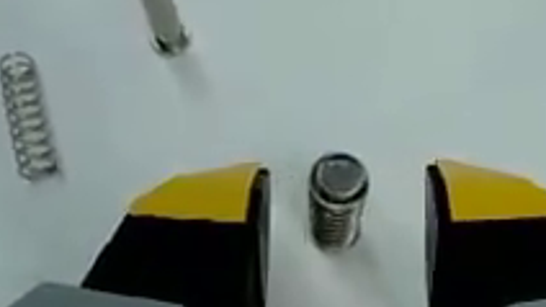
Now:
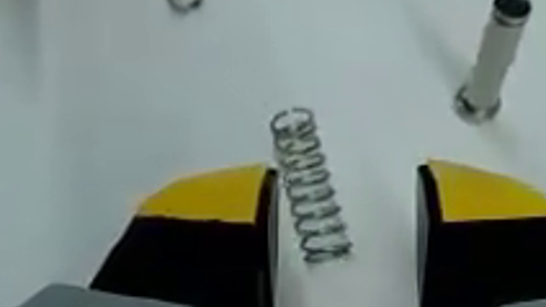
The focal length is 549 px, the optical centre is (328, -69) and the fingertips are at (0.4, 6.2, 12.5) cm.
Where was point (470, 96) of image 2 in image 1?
[159, 34]
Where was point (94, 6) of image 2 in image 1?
out of view
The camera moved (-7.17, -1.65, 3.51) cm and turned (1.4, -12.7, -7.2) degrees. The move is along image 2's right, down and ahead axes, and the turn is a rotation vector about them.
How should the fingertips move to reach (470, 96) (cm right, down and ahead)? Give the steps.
Match in image 1: (159, 34)
Lens distortion: too large to triangulate
Estimated depth ≈ 18.1 cm
Right of the camera ≈ 4.9 cm
Down from the camera ≈ 5.8 cm
Offset = (right, down, depth) - fingertips = (4.9, 5.8, 18.1) - (0.4, 6.2, 12.5) = (4.5, -0.4, 5.6) cm
Between the fingers? no
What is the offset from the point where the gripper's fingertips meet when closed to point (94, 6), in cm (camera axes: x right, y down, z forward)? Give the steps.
Match in image 1: out of view, so can't triangulate
Estimated depth ≈ 22.5 cm
Right of the camera ≈ -10.4 cm
Down from the camera ≈ 3.3 cm
Offset = (right, down, depth) - fingertips = (-10.4, 3.3, 22.5) - (0.4, 6.2, 12.5) = (-10.8, -2.9, 10.0) cm
Between the fingers? no
